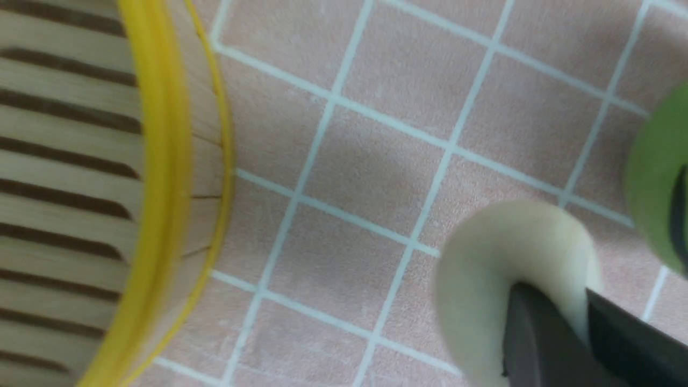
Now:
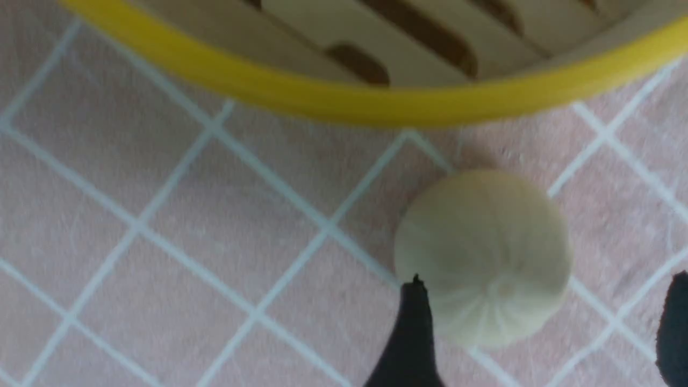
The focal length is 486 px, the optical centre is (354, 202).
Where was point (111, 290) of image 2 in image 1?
out of view
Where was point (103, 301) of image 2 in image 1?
out of view
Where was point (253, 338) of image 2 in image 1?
out of view
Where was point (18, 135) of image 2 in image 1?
out of view
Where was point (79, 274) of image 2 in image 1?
out of view
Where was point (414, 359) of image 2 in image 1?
on the gripper
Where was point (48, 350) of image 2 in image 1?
out of view
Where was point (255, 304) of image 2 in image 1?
out of view
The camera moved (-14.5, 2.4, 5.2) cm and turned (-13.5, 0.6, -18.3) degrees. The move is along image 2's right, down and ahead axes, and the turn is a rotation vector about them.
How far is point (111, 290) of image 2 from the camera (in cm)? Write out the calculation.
Match in image 1: out of view, so can't triangulate
Depth ≈ 16.9 cm
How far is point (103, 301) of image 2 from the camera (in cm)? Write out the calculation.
Match in image 1: out of view, so can't triangulate
Depth ≈ 17.0 cm
